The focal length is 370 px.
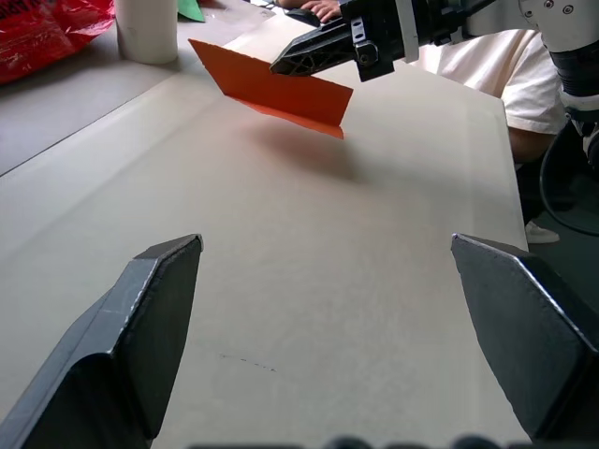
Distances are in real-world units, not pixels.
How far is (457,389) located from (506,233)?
0.17 meters

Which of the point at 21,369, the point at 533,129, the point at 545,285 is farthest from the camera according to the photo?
the point at 533,129

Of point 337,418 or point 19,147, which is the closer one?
point 337,418

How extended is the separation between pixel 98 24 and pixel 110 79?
0.07m

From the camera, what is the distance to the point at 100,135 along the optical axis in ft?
0.93

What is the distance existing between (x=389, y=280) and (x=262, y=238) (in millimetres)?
95

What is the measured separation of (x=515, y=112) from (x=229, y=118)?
0.65 meters

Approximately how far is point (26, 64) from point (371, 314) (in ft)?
1.12

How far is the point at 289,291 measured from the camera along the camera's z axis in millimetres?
234

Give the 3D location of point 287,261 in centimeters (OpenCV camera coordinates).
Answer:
(-0.8, 2.6, 25.0)

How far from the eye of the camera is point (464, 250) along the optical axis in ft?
0.32

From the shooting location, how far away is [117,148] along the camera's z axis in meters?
0.28

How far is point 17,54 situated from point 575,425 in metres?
0.40

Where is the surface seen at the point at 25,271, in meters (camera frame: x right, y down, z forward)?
(-0.149, 0.026, 0.198)

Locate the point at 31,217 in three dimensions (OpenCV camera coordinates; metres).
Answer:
(-0.163, -0.004, 0.221)

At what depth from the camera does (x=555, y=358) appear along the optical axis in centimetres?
6.3

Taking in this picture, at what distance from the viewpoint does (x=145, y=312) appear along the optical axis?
0.214ft

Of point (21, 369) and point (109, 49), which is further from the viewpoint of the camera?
point (109, 49)

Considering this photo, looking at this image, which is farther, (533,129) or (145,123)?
(533,129)

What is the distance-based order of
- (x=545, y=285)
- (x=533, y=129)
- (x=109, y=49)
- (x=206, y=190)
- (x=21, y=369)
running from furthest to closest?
(x=533, y=129) → (x=109, y=49) → (x=206, y=190) → (x=21, y=369) → (x=545, y=285)

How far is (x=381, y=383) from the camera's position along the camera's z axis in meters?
0.21

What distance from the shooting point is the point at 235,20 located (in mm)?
512

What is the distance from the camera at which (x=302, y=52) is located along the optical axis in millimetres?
289
